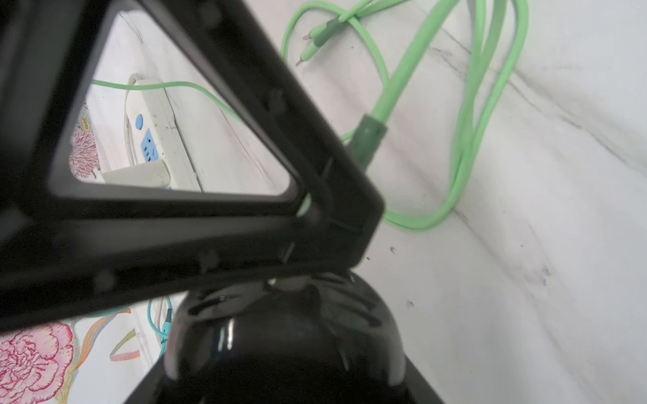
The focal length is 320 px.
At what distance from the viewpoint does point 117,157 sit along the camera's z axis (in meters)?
0.465

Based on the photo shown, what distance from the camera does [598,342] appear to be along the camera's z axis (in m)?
0.151

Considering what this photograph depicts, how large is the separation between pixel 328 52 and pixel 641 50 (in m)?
0.137

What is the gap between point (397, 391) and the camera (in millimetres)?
79

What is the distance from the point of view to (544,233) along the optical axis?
153mm

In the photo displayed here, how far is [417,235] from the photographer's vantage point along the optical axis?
0.621 ft

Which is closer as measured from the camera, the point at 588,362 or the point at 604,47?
the point at 604,47

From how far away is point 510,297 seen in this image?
0.167 m

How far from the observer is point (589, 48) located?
13.2cm

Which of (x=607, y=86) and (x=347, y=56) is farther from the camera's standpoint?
(x=347, y=56)

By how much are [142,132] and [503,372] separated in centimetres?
35.9

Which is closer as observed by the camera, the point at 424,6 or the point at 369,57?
the point at 424,6

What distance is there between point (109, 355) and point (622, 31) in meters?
0.711

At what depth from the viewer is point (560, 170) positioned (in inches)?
5.73

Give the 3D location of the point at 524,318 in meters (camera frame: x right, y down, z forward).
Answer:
(0.092, 0.050, 0.165)

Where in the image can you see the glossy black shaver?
(288,377)

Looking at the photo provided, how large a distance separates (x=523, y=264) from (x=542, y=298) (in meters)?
0.015

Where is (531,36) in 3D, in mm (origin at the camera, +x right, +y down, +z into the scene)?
(84, -64, 141)
